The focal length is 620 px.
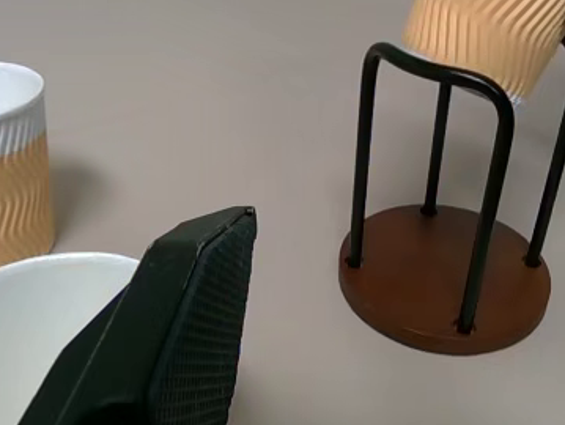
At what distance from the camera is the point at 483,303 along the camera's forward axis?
0.262m

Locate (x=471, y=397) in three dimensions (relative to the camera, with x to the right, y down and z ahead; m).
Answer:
(0.070, 0.069, 0.228)

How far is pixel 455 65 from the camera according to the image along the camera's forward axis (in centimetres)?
21.3

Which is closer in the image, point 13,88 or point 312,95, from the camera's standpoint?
point 13,88

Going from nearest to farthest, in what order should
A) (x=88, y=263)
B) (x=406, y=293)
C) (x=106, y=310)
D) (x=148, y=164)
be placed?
1. (x=106, y=310)
2. (x=88, y=263)
3. (x=406, y=293)
4. (x=148, y=164)

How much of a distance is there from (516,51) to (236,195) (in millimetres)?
178

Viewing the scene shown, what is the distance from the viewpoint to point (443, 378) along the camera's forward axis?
0.775 feet

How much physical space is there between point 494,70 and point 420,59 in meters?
0.027

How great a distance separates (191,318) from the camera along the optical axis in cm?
7.2

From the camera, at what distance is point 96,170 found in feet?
1.197

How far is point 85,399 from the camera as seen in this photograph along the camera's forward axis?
6.4cm

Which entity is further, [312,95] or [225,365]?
[312,95]

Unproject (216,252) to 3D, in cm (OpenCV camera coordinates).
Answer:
(-0.8, 0.5, 8.4)

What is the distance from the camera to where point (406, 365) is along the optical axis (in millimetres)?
242

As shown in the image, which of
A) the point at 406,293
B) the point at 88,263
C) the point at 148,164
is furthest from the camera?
the point at 148,164

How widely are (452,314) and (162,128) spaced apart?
0.234 m

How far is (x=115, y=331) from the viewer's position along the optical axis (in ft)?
0.229

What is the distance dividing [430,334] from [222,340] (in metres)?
0.178

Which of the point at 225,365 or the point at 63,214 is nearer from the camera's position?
the point at 225,365

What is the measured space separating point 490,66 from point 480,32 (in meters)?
0.013

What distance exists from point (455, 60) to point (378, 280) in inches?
4.20

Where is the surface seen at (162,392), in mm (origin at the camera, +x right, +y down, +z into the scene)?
(-12, 18, 65)

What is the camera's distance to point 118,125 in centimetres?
41.4
